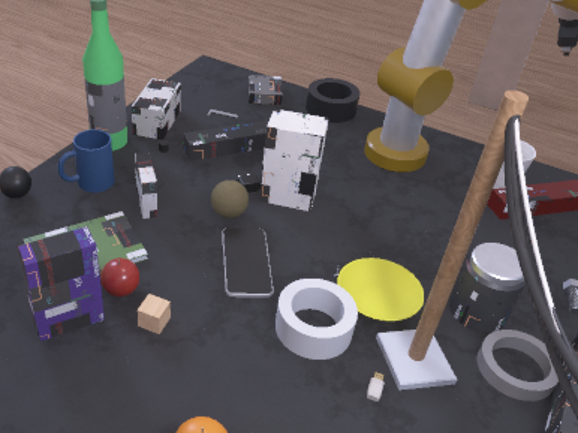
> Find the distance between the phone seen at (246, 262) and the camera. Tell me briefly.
Depth: 40.9 inches.
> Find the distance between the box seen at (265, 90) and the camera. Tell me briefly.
Depth: 56.7 inches.
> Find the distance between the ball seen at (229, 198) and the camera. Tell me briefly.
Depth: 42.8 inches.
